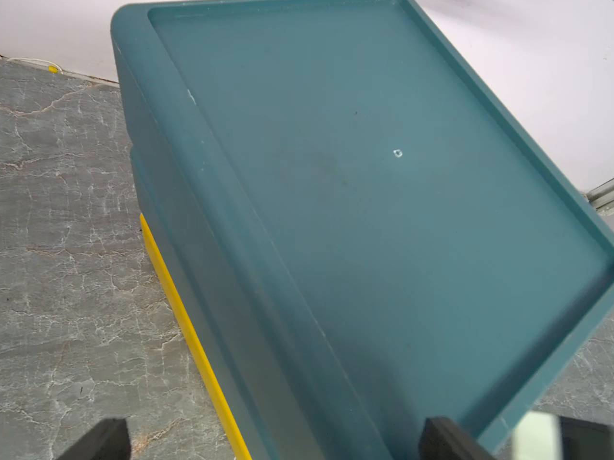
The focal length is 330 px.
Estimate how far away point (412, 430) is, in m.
0.100
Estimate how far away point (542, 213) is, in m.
0.160
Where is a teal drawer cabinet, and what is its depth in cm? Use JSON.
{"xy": [353, 193], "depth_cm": 13.3}
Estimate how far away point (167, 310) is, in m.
0.313
